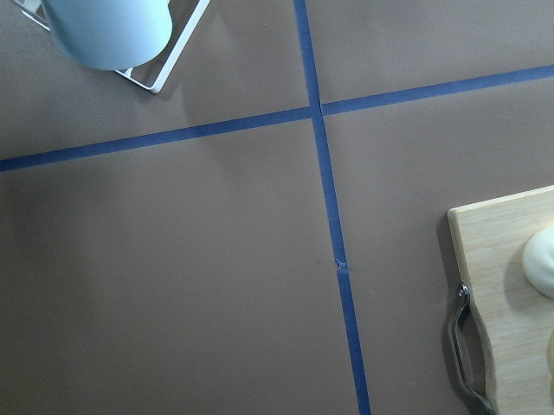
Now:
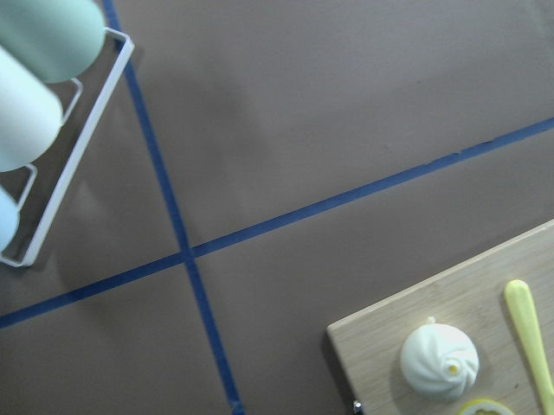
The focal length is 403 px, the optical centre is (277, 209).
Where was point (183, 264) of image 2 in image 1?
[310, 120]
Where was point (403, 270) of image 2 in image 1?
[542, 168]
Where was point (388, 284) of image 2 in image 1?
[521, 180]
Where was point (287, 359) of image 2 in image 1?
[401, 233]
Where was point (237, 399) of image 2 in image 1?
[344, 261]
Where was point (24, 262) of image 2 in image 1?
[154, 87]
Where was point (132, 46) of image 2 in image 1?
out of view
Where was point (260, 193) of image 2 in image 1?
[406, 58]
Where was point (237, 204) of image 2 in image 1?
[378, 66]
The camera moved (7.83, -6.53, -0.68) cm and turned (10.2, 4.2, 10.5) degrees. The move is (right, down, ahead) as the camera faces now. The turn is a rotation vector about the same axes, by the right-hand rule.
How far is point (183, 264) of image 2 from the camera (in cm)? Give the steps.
Match in image 1: (310, 120)
Lens distortion: small
Corrected for the turn = (310, 120) rotated by (-10.2, -4.2, -10.5) degrees = (270, 191)
Shift in x = 270 - 183 = 87 px
Pixels from centre = 270 - 277 = -7 px
Depth = (focal length * move right - pixels from centre * move ahead) / shift = (403 * 7.83 - (-7) * (-0.68)) / 87 = (3155.49 - 4.76) / 87 = 3150.73 / 87 = 36.2 cm
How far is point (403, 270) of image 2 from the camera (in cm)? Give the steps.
Match in image 1: (542, 168)
Lens distortion: small
Corrected for the turn = (542, 168) rotated by (-10.2, -4.2, -10.5) degrees = (494, 197)
Shift in x = 494 - 403 = 91 px
Pixels from centre = 494 - 277 = 217 px
Depth = (focal length * move right - pixels from centre * move ahead) / shift = (403 * 7.83 - 217 * (-0.68)) / 91 = (3155.49 - (-147.56)) / 91 = 3303.05 / 91 = 36.3 cm
